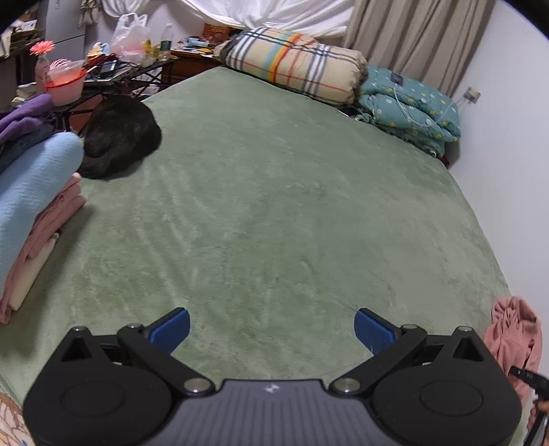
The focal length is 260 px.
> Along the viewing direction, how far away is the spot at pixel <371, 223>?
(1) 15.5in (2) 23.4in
(2)
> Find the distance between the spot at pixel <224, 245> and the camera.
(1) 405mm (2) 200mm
(1)
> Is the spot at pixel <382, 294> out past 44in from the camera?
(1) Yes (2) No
(2)
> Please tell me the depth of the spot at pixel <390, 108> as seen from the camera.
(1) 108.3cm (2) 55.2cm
(1)
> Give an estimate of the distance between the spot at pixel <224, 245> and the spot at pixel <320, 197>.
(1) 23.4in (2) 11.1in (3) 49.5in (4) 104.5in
(2)
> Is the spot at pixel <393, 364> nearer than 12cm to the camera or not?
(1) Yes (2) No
(1)
